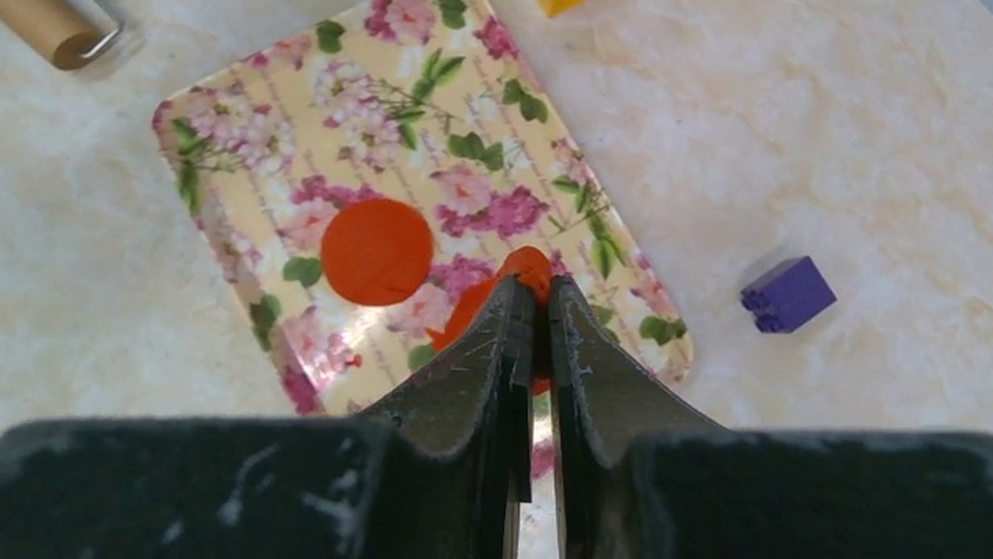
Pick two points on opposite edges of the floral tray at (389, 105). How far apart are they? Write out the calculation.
Real size ~ 21.5 cm
Edges: (253, 330), (582, 155)
Size in pixels = sqrt((582 - 253)**2 + (330 - 155)**2) = 373 px
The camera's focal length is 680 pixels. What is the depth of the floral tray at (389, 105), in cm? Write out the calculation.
Depth = focal length * real size / size in pixels = 680 * 21.5 / 373 = 39.2 cm
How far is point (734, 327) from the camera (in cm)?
42.6
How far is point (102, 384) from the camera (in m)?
0.37
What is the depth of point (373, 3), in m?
0.42
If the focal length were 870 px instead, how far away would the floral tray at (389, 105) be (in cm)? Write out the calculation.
Depth = focal length * real size / size in pixels = 870 * 21.5 / 373 = 50.1 cm
